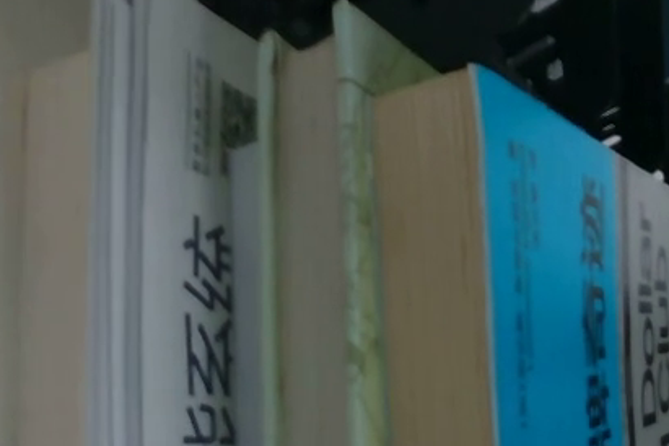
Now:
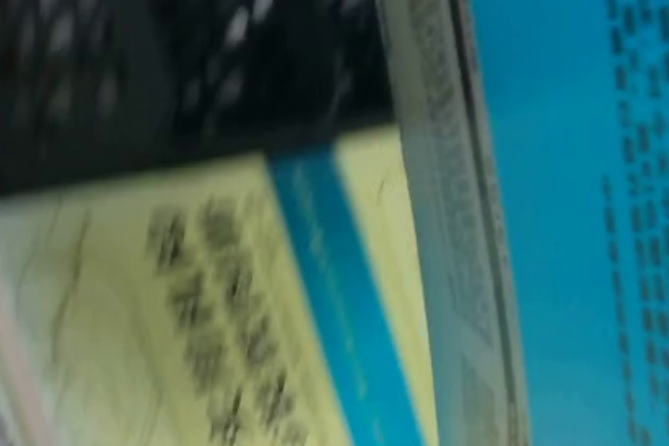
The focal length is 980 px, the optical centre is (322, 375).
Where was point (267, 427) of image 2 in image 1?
hidden
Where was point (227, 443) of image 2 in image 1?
hidden
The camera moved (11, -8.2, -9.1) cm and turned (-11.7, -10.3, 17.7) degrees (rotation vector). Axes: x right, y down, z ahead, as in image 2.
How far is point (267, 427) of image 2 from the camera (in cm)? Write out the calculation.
In image 1: hidden, so can't triangulate
Estimated depth ~ 35.5 cm
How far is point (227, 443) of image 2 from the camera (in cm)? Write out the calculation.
In image 1: hidden, so can't triangulate
Estimated depth ~ 34.0 cm
